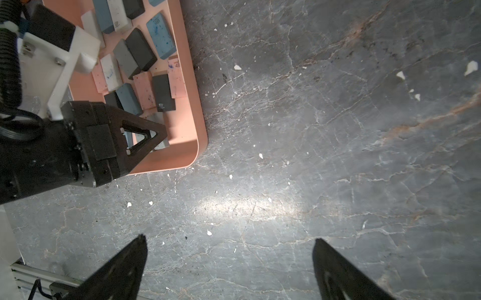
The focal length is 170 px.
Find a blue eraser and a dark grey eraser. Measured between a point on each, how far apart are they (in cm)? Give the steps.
Blue eraser: at (157, 26), depth ≈ 21.9 cm
Dark grey eraser: at (127, 64), depth ≈ 23.8 cm
Gap across the image ≈ 6.3 cm
Depth gap = 23.8 − 21.9 = 1.9 cm
Total distance = √(gap across the image² + depth gap²) = √(6.3² + 1.9²) = 6.6 cm
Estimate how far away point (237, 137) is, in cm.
22.3
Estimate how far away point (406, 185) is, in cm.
18.1
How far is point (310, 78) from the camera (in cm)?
18.6
